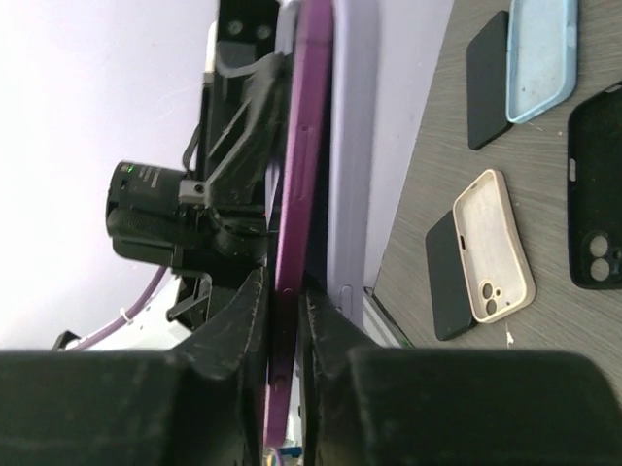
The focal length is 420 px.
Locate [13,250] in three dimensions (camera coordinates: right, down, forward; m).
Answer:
(-0.486, 0.029, 0.659)

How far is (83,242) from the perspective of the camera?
26.66 inches

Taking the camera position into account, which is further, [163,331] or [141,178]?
[163,331]

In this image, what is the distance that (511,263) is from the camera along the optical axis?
401 millimetres

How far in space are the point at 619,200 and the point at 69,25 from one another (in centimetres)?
69.6

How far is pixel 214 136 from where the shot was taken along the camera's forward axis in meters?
0.209

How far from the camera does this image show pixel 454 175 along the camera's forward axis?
53.1cm

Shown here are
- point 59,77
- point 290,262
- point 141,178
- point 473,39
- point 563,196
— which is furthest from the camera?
point 59,77

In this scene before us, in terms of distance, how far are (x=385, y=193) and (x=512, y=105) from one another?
0.331 m

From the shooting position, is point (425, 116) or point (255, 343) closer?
point (255, 343)

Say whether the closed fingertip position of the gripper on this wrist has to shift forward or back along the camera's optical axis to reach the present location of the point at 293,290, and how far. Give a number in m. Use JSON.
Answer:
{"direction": "back", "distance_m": 0.032}

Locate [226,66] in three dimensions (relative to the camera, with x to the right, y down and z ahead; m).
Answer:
(-0.043, -0.086, 0.214)

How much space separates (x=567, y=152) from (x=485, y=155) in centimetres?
12.7

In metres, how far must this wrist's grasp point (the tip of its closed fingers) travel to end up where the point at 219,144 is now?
0.080

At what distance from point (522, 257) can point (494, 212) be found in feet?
0.221

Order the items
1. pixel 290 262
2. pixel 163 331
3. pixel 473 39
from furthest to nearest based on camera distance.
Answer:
pixel 473 39 > pixel 163 331 > pixel 290 262

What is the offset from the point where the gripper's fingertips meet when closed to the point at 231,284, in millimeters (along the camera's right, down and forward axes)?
(-50, 21, 162)

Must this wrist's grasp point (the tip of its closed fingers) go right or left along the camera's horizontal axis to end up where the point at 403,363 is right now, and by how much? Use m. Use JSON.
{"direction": "right", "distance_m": 0.017}

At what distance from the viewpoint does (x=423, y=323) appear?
544 mm

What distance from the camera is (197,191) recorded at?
0.684ft

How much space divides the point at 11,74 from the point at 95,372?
744 mm

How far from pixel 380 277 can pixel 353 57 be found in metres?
0.623

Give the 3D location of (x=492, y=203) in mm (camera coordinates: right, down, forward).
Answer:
(187, -31, 442)

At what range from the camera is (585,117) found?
1.133 feet

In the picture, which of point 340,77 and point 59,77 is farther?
point 59,77

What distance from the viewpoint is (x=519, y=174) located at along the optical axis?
41.7 centimetres

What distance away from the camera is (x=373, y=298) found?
0.718 metres
